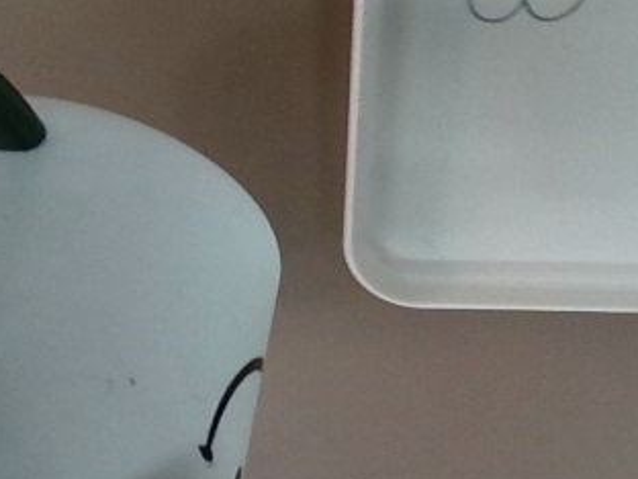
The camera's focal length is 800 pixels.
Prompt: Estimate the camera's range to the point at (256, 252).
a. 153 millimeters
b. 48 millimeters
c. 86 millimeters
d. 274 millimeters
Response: a

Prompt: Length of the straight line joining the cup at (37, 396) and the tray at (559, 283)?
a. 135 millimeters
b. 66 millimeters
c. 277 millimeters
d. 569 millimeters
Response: c

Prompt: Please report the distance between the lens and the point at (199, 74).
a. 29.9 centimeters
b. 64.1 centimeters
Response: a

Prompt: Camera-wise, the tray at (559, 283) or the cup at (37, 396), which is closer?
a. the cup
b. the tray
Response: a

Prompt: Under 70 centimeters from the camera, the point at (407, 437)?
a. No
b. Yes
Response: b

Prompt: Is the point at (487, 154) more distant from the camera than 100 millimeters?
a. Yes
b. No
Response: a

